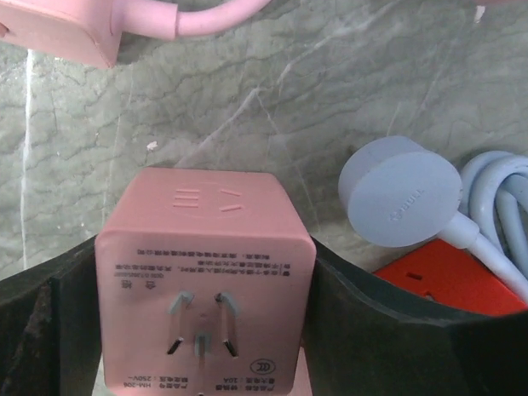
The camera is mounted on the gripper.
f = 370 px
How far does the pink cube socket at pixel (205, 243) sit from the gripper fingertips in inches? 2 inches
